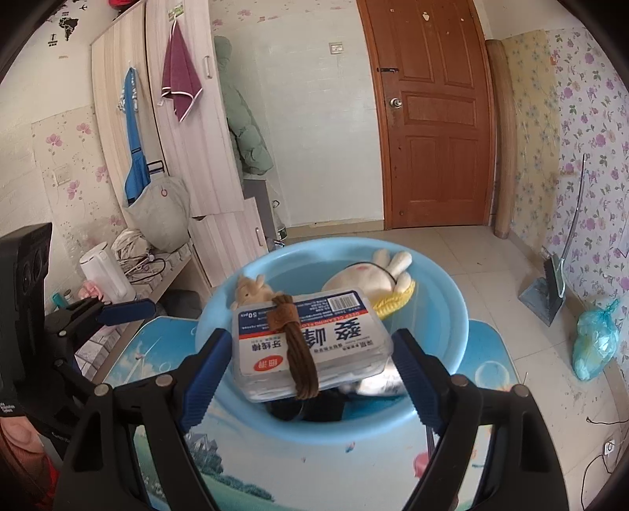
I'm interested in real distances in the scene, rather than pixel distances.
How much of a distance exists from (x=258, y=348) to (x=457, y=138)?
5.673ft

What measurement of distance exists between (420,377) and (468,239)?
5.632ft

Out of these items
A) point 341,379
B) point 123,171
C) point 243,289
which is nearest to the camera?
point 341,379

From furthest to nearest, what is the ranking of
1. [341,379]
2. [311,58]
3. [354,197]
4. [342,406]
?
[354,197]
[311,58]
[342,406]
[341,379]

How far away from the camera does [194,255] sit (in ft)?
3.377

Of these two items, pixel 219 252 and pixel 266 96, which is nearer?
pixel 219 252

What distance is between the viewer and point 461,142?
122.9 cm

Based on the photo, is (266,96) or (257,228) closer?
(257,228)

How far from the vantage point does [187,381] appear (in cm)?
6.9

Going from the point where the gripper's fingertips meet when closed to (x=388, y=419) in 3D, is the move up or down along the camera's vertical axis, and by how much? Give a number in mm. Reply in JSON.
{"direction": "down", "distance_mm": 54}

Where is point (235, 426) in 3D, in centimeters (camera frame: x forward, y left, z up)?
(20.4, 8.0, -16.9)

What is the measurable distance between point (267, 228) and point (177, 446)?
4.537 ft

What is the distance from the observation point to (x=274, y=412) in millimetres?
132

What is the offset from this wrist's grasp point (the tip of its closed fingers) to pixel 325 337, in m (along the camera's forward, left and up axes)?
(-0.019, -0.006, 0.002)

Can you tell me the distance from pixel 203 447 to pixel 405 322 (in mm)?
245

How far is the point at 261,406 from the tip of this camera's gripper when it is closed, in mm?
68

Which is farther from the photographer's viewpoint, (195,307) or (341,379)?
(195,307)

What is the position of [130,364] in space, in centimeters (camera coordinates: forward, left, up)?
(28.2, 29.0, -16.0)

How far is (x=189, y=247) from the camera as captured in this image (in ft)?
3.227

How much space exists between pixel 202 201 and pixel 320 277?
79.9cm

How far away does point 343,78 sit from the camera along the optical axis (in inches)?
44.07

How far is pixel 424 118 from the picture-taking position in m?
1.192

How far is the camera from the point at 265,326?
0.384 ft

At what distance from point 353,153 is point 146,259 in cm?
130.0

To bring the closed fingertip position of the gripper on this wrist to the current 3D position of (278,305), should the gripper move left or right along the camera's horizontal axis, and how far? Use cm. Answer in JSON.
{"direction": "left", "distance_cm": 1.8}

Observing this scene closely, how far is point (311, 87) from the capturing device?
117.1 cm

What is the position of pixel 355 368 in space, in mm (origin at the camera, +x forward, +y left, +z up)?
(100, -20, -46)
